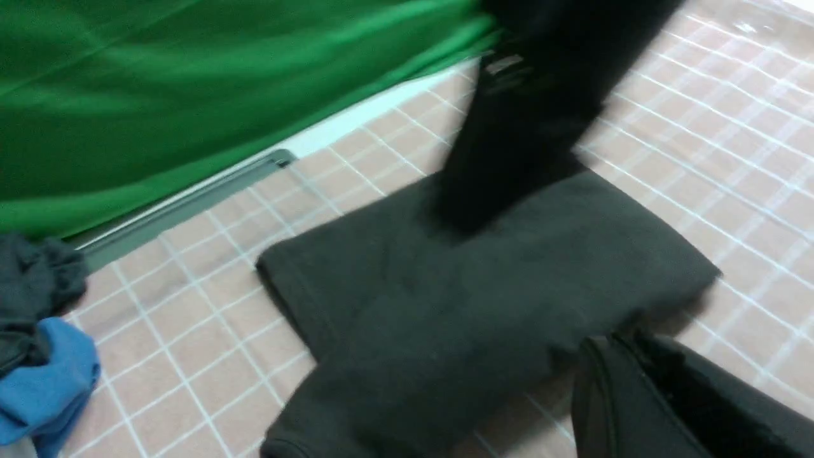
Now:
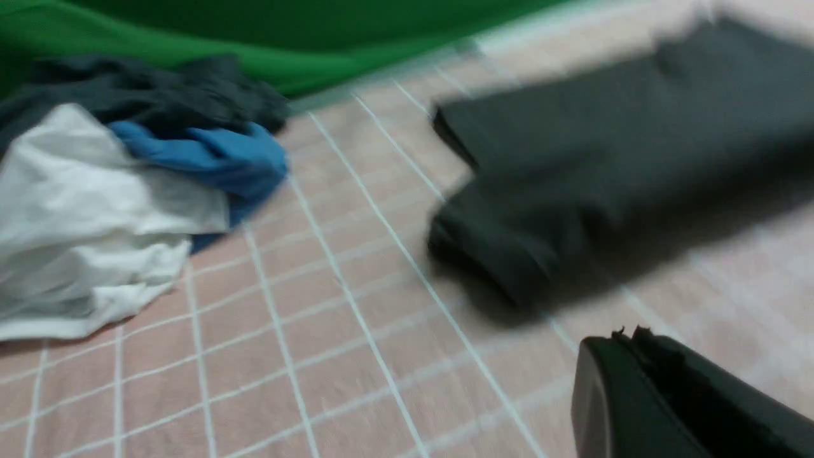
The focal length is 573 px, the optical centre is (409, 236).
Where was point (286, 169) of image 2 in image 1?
[97, 366]
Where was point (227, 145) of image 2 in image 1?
[25, 408]
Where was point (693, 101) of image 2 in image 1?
[497, 266]
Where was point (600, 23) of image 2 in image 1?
[410, 117]
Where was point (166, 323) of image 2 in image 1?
out of view
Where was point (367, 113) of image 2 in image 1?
[181, 269]
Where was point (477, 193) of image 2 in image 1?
[312, 425]
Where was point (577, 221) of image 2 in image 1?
out of view
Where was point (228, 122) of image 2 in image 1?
[22, 358]
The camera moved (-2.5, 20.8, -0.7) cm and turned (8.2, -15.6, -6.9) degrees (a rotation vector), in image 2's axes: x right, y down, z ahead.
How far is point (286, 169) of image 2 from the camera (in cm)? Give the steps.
Same point in image 1: (97, 366)
Lens distortion: small
Corrected for the turn = (97, 366) rotated by (-8.2, 15.6, 6.9) degrees = (253, 410)
Shift in y = 410 − 169 = 241 px
Pixels from centre = 410 − 236 = 174 px
Depth = (focal length × move down − pixels from centre × move ahead) / shift = (573 × 20.8 − 174 × (-0.7)) / 241 = (11918.4 − (-121.8)) / 241 = 12040.2 / 241 = 50.0 cm
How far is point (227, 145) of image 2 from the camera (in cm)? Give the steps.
Same point in image 1: (25, 408)
Lens distortion: small
Corrected for the turn = (25, 408) rotated by (-8.2, 15.6, 6.9) degrees = (189, 437)
Shift in y = 437 − 145 = 292 px
Pixels from centre = 437 − 236 = 201 px
Depth = (focal length × move down − pixels from centre × move ahead) / shift = (573 × 20.8 − 201 × (-0.7)) / 292 = (11918.4 − (-140.7)) / 292 = 12059.1 / 292 = 41.3 cm
